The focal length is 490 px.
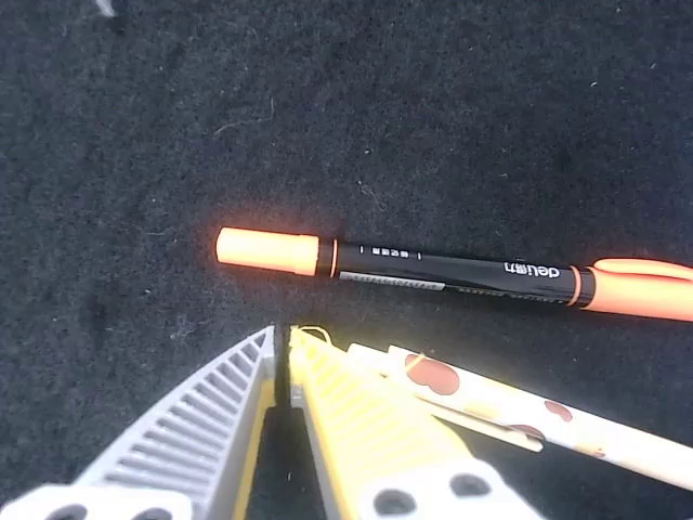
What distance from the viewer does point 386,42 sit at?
0.559 ft

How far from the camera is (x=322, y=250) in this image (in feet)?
0.499

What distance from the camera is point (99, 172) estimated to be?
0.166m

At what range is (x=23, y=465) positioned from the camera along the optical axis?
153 mm

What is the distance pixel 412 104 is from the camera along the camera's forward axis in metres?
0.167

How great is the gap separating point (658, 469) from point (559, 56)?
0.131 meters

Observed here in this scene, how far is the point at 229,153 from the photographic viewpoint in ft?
0.548

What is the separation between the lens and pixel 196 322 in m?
0.159

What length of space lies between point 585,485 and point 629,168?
0.100 metres

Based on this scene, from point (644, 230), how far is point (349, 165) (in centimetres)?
9.7

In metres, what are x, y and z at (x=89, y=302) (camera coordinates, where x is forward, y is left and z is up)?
(0.160, 0.079, -0.016)

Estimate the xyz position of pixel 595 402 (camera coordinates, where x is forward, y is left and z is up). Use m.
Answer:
(0.152, -0.080, -0.046)

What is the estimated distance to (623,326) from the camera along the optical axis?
155mm

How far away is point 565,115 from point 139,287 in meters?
0.150

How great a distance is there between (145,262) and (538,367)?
130mm

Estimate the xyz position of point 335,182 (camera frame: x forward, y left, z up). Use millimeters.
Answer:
(164, 0, 24)

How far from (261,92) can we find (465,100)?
0.069 meters

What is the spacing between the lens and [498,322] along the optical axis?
0.155m
